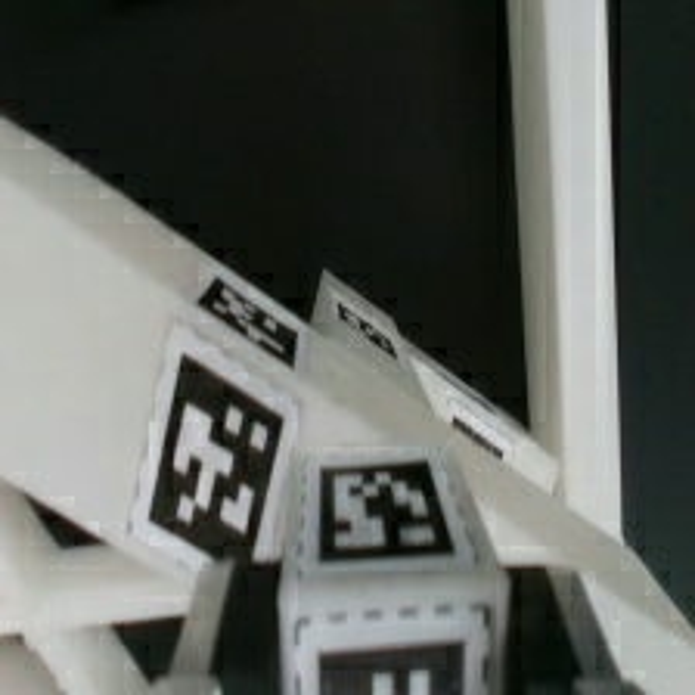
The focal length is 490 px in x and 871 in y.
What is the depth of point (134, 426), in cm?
9.0
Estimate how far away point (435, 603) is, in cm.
6.1
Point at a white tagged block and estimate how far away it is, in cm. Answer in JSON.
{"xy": [392, 581], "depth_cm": 6.1}
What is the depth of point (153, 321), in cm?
8.7
